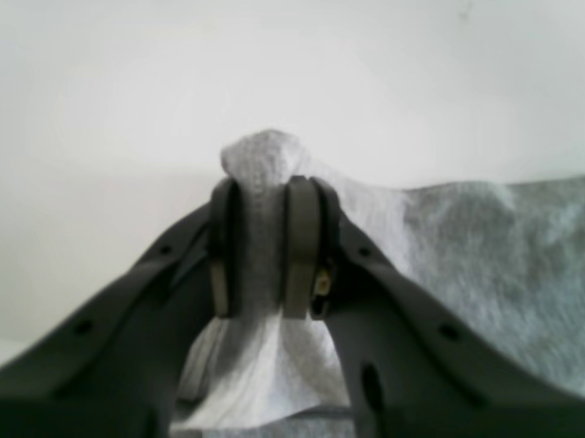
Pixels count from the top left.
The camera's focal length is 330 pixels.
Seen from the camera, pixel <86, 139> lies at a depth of 7.5 inches.
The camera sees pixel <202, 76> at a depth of 7.5 inches.
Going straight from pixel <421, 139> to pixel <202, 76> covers 5.0 inches.
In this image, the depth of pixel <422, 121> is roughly 7.1 inches.
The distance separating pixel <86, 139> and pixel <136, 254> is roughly 3.1 inches.
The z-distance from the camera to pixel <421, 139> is 7.0 inches.
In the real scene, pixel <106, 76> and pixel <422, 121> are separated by 7.4 inches, point to point.
